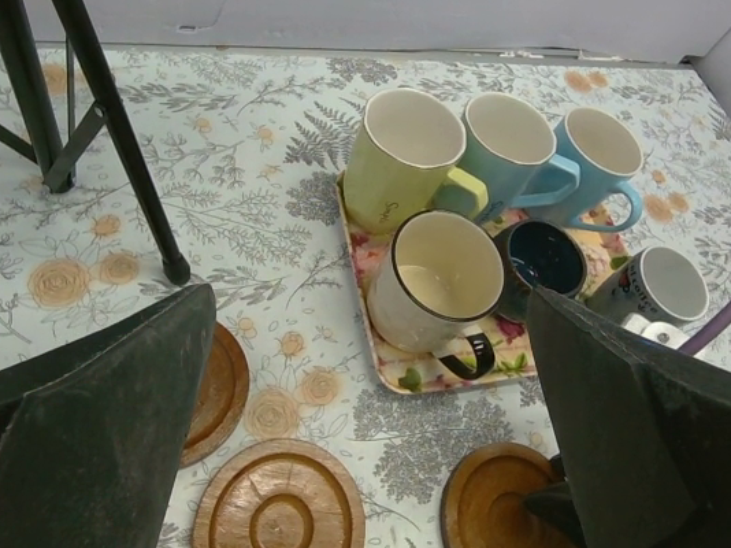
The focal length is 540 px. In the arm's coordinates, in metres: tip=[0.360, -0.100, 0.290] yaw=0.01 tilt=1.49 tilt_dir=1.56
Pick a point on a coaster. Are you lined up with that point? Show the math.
Coaster: at (282, 500)
Where the gripper would land if it went straight down: (257, 478)
Offset right in the picture ≈ 0.018 m
Offset up in the picture ≈ -0.012 m
Picture right, in the arm's axes = (cos(yaw), sin(yaw)) = (cos(0.01), sin(0.01)) = (1.000, 0.010)
Picture up, in the arm's axes = (-sin(yaw), cos(yaw)) = (-0.010, 1.000)
Move = offset right × picture right + offset up × picture up = 0.018 × (1.000, 0.010) + (-0.012) × (-0.010, 1.000) = (0.018, -0.012) m
Goal = tip + move = (0.360, -0.100) + (0.018, -0.012) = (0.378, -0.112) m
Distance to move = √(0.018² + (-0.012)²) = 0.022 m
Lined up (within 0.02 m)? 0.022 ≥ 0.02, so no
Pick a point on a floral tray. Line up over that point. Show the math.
Floral tray: at (407, 373)
Where the gripper would land if it went straight down: (257, 478)
Offset right in the picture ≈ 0.106 m
Offset up in the picture ≈ 0.085 m
Picture right, in the arm's axes = (cos(yaw), sin(yaw)) = (cos(0.01), sin(0.01)) = (1.000, 0.010)
Picture up, in the arm's axes = (-sin(yaw), cos(yaw)) = (-0.010, 1.000)
Move = offset right × picture right + offset up × picture up = 0.106 × (1.000, 0.010) + 0.085 × (-0.010, 1.000) = (0.105, 0.086) m
Goal = tip + move = (0.360, -0.100) + (0.105, 0.086) = (0.465, -0.014) m
Distance to move = √(0.105² + 0.086²) = 0.136 m
Lined up before moving (within 0.02 m)? 0.136 ≥ 0.02, so no
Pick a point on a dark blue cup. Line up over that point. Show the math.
Dark blue cup: at (538, 254)
Where the gripper would land if it went straight down: (257, 478)
Offset right in the picture ≈ 0.214 m
Offset up in the picture ≈ 0.189 m
Picture right, in the arm's axes = (cos(yaw), sin(yaw)) = (cos(0.01), sin(0.01)) = (1.000, 0.010)
Picture up, in the arm's axes = (-sin(yaw), cos(yaw)) = (-0.010, 1.000)
Move = offset right × picture right + offset up × picture up = 0.214 × (1.000, 0.010) + 0.189 × (-0.010, 1.000) = (0.212, 0.191) m
Goal = tip + move = (0.360, -0.100) + (0.212, 0.191) = (0.572, 0.091) m
Distance to move = √(0.212² + 0.191²) = 0.285 m
Lined up before moving (within 0.02 m)? 0.285 ≥ 0.02, so no
